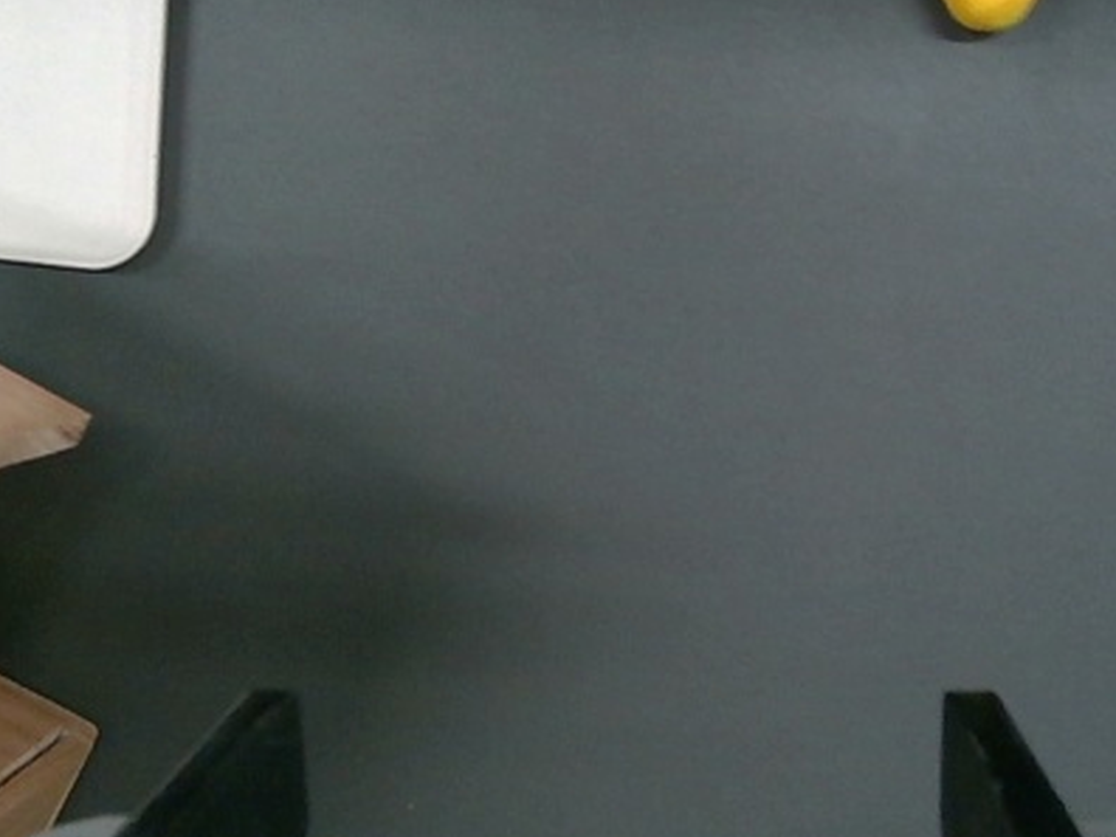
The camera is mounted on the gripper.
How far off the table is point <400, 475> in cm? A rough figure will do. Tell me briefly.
Its height is 0 centimetres.
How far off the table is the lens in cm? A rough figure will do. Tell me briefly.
The camera is at 60 centimetres.
